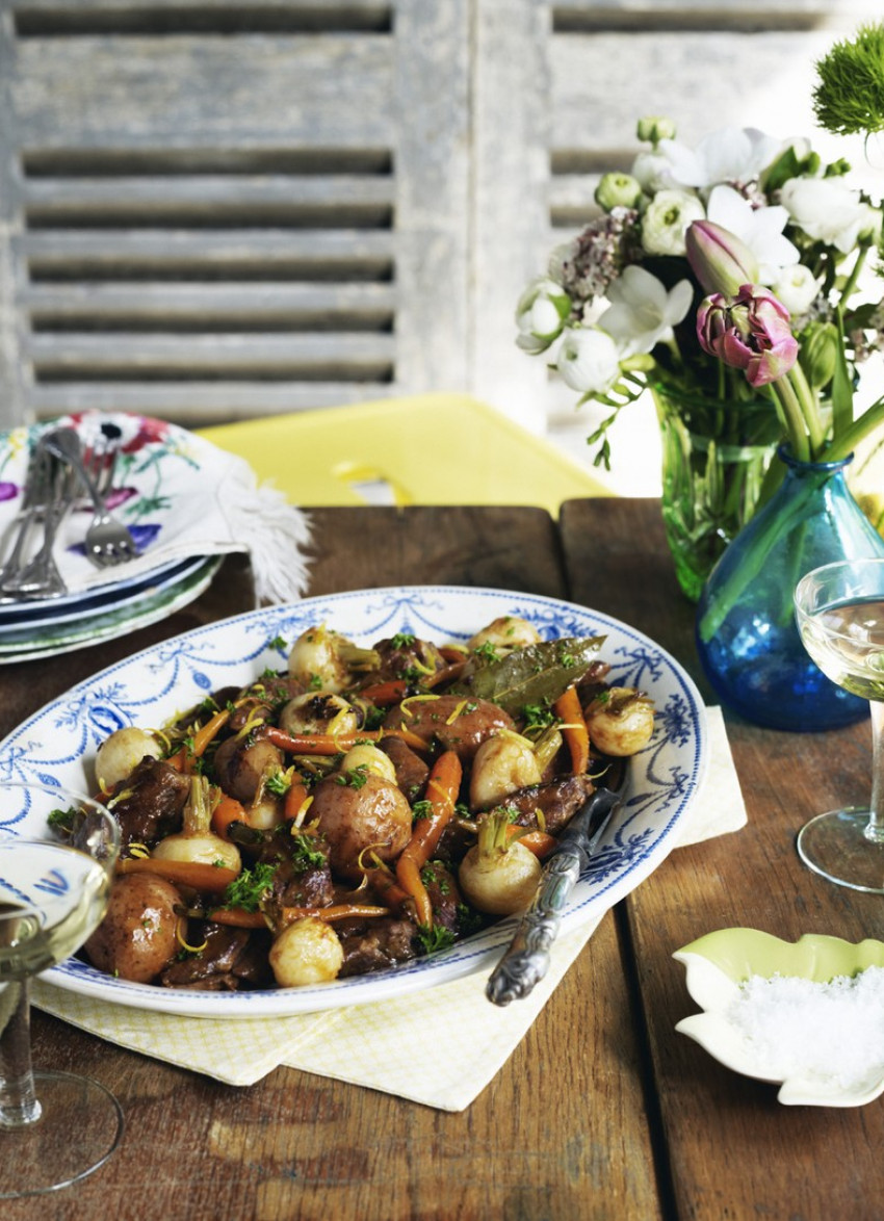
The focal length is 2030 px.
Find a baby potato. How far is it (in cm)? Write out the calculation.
Location: (135, 930)
Edge pixels: (119, 977), (155, 877)
Size in the image = sqrt((155 - 119)**2 + (977 - 877)**2) = 106 px
Physical size ~ 5.6 cm
Distance from the camera = focal length * physical size / size in the image = 2030 * 5.6 / 106 = 107.2 cm
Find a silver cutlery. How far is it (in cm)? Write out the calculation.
Location: (551, 901)
Edge pixels: (499, 1004), (607, 788)
Size in the image = sqrt((607 - 499)**2 + (1004 - 788)**2) = 241 px
Physical size ~ 12.3 cm
Distance from the camera = focal length * physical size / size in the image = 2030 * 12.3 / 241 = 103.6 cm
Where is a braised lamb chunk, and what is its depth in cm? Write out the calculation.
Location: (451, 722)
Edge pixels: (385, 718), (514, 727)
Size in the image = sqrt((514 - 385)**2 + (727 - 718)**2) = 129 px
Physical size ~ 7.9 cm
Distance from the camera = focal length * physical size / size in the image = 2030 * 7.9 / 129 = 124.3 cm
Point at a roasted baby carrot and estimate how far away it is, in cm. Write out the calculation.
Location: (430, 832)
Edge pixels: (418, 921), (450, 751)
Size in the image = sqrt((450 - 418)**2 + (921 - 751)**2) = 173 px
Physical size ~ 9.9 cm
Distance from the camera = focal length * physical size / size in the image = 2030 * 9.9 / 173 = 116.2 cm
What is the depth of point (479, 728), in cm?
123.0
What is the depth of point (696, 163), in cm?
138.7
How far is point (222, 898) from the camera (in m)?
1.117
